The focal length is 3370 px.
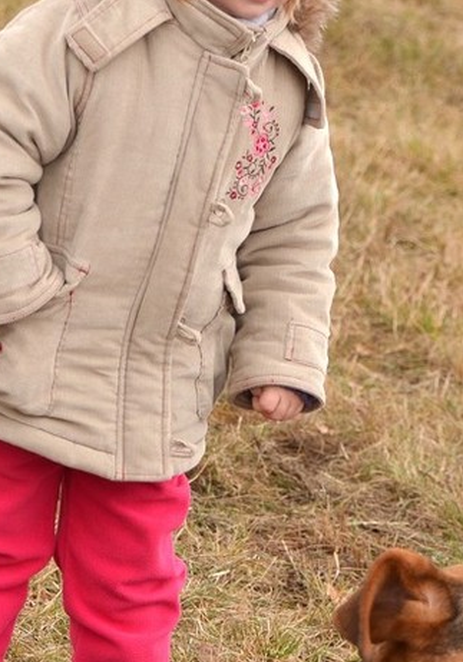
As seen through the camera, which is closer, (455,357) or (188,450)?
(188,450)

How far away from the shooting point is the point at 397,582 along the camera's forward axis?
22.7ft

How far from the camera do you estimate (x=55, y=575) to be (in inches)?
395

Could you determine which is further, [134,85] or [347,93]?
[347,93]

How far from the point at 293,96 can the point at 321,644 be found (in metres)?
2.94

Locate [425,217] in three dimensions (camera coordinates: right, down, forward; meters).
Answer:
(0.97, -0.57, 16.97)

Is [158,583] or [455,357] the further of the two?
[455,357]

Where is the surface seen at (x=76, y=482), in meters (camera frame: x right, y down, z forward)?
(-0.36, 0.35, 7.91)

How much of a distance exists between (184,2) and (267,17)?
32 cm

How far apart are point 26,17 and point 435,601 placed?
4.93 ft

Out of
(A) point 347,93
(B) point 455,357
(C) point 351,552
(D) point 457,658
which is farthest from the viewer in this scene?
(A) point 347,93

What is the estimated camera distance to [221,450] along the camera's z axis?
12006 mm

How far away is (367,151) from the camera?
59.4 ft

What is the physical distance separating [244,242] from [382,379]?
5831 mm

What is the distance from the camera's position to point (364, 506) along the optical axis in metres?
12.2

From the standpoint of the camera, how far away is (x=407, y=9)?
2320 centimetres

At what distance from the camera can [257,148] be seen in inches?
298

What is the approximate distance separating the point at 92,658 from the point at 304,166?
1.30m

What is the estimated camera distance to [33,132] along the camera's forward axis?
23.1 feet

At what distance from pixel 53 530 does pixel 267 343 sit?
2.25 ft

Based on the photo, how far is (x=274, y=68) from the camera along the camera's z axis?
7.63 m

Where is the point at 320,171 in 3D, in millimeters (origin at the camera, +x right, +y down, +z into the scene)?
(215, -385, 8143)

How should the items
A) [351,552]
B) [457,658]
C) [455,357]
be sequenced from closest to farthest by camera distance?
[457,658] < [351,552] < [455,357]
